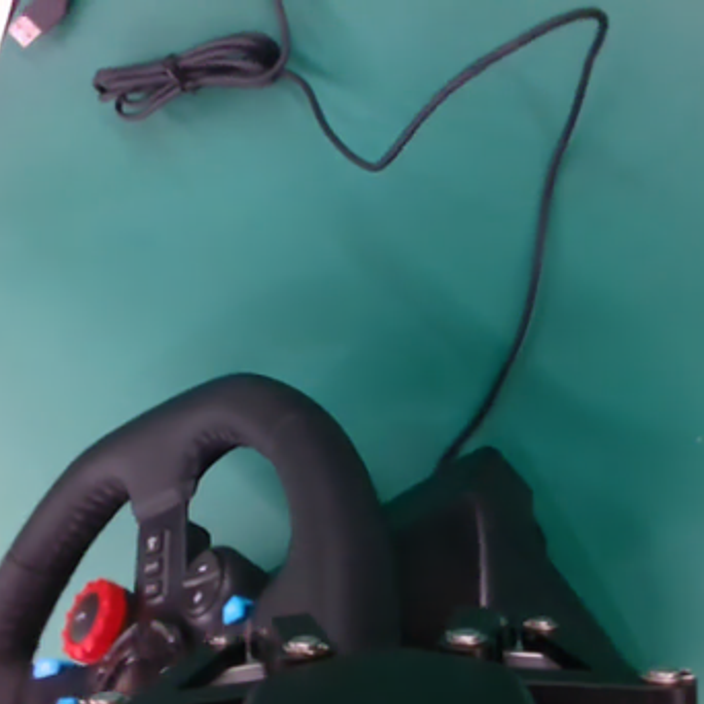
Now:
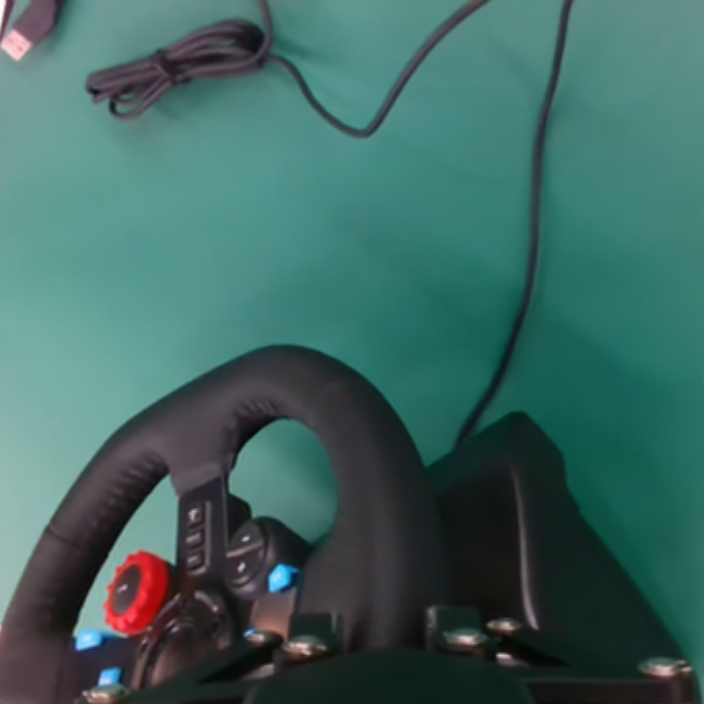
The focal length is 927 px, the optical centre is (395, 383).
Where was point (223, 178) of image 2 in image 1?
[226, 189]
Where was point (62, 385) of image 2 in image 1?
[47, 380]
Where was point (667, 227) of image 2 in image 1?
[675, 287]
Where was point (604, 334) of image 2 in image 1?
[601, 387]
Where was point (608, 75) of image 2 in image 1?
[628, 127]
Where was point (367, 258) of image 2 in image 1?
[367, 285]
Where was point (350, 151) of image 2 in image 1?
[358, 178]
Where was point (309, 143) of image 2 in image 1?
[317, 163]
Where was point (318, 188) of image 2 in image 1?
[322, 210]
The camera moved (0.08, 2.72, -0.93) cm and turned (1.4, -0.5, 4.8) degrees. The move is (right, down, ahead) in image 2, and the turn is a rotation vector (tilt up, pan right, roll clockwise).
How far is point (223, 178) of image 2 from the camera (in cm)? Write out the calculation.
Match in image 1: (226, 189)
Lens distortion: small
Without the rotation = (226, 189) rotated by (-1.4, 0.5, -4.8) degrees = (221, 227)
Disparity in y = 227 − 178 = 49 px
Pixels from centre = 227 − 383 = -156 px
Depth = (focal length × move down − pixels from centre × move ahead) / disparity = (927 × 2.72 − (-156) × (-0.93)) / 49 = (2521.44 − 145.08) / 49 = 2376.36 / 49 = 48.5 cm
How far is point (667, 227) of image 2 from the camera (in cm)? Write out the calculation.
Match in image 1: (675, 287)
Lens distortion: small
Without the rotation = (675, 287) rotated by (-1.4, 0.5, -4.8) degrees = (675, 286)
Disparity in y = 286 − 227 = 59 px
Pixels from centre = 286 − 383 = -97 px
Depth = (focal length × move down − pixels from centre × move ahead) / disparity = (927 × 2.72 − (-97) × (-0.93)) / 59 = (2521.44 − 90.21) / 59 = 2431.23 / 59 = 41.2 cm
